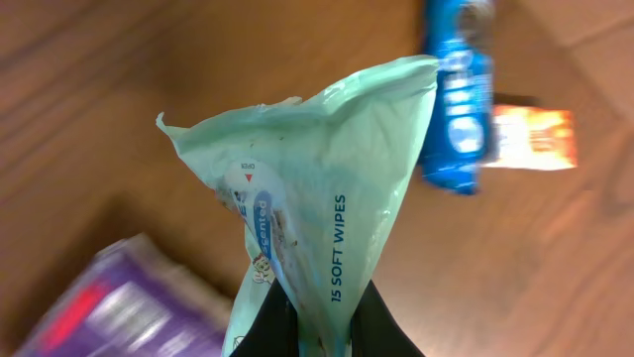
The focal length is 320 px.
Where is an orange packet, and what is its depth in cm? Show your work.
Pixel: (533, 134)
Opposite edges: (529, 169), (533, 108)
Span in pixels = sqrt((533 - 529)^2 + (169 - 108)^2) = 61 px
Actual span: about 5.4 cm
Depth = focal length * actual span / span in pixels = 320 * 5.4 / 61 = 28.3 cm
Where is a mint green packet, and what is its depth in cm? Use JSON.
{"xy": [304, 164], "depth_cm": 8.0}
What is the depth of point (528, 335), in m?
0.300
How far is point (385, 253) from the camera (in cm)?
27.3
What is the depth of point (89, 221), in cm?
22.6
